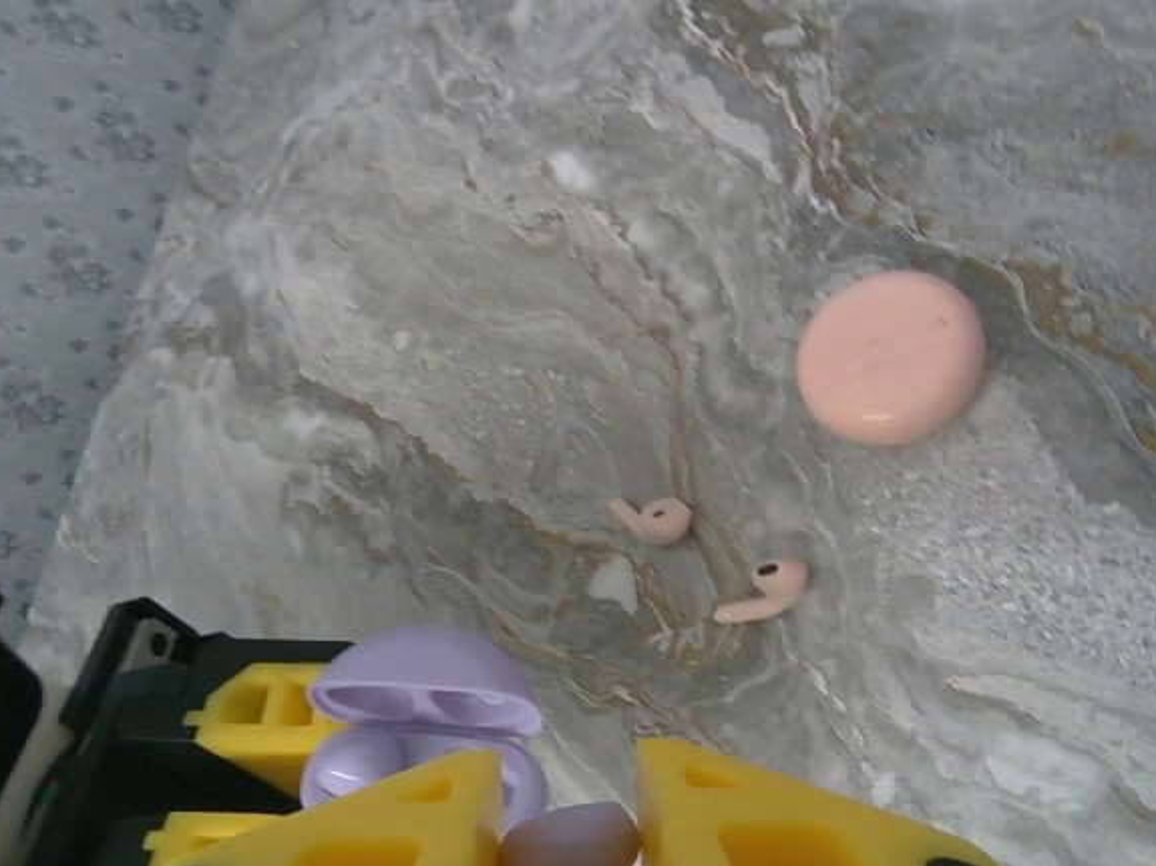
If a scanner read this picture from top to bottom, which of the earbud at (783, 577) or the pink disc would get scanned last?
The earbud
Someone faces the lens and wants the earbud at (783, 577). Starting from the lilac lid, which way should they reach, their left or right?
Left
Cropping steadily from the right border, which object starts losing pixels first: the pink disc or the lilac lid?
The pink disc
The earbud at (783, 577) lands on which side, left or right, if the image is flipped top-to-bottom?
Right
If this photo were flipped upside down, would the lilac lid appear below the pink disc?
No
